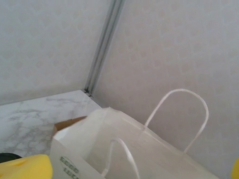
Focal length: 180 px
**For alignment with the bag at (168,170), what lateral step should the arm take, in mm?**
44 millimeters right

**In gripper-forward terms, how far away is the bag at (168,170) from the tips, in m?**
0.143 meters

